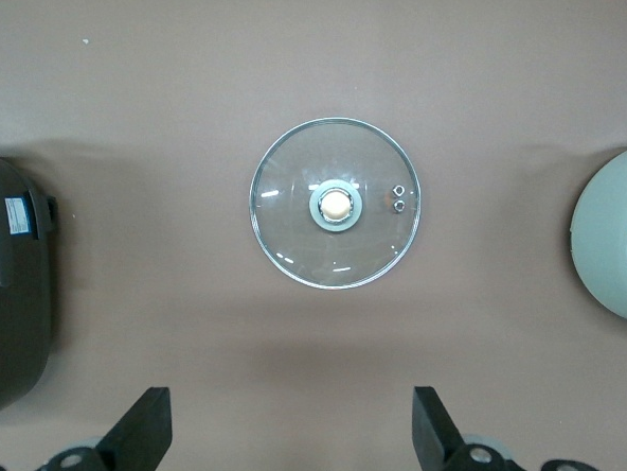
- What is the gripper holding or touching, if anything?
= The gripper isn't holding or touching anything.
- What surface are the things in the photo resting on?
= They are on a plain, smooth greyish-beige surface.
- The lid at pixel <334, 217> is how far from the camera, in centimeters? Leave out the unit.
= 53.8
- camera to point <378, 231> distance pls
I need it in centimeters. Leave out the unit.
= 58.1
- What's the camera depth reading for point <296, 277>, in centimeters? Leave out the unit.
= 59.1
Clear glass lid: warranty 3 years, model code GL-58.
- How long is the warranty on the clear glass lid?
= The clear glass lid has a warranty of 3 years.
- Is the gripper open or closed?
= It is open.
